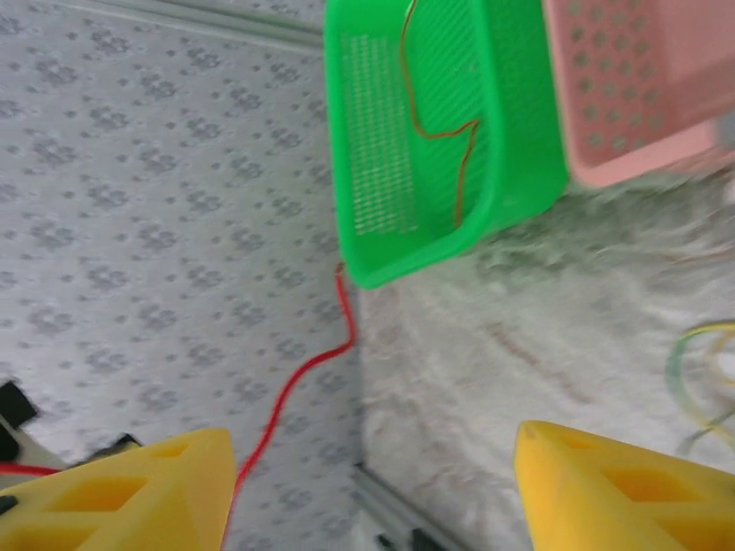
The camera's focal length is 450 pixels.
The point at 711,177 vs the point at 602,311: is the first one farther from the camera?
No
Estimate how far from the lens the point at 649,206 is. In cm, please.
27.1 cm
Please tell me the depth of the point at 60,121 as seen from the camera. In cm, please.
61.8 cm
what depth is the point at 671,111 at
In cm, please.
25.0 cm
How far does the camera sit from the point at 513,419 in cm?
38.2 cm
Compute the depth of the point at 455,192 in camera coordinates. In cm, please.
44.7 cm
